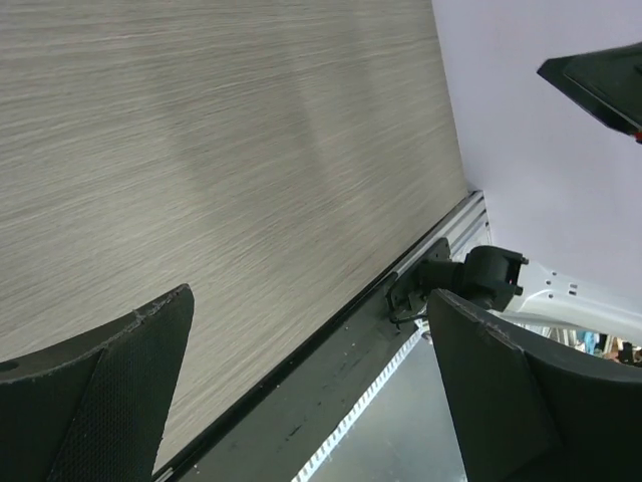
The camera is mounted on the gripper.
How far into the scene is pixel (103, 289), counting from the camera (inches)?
~11.6 in

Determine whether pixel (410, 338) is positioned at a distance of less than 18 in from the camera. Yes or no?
No

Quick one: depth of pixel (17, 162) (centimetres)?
~25.7 cm

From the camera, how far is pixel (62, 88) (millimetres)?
~277 mm

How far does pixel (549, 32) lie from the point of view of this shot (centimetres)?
~64.8 cm

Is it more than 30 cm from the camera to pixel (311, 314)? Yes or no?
Yes

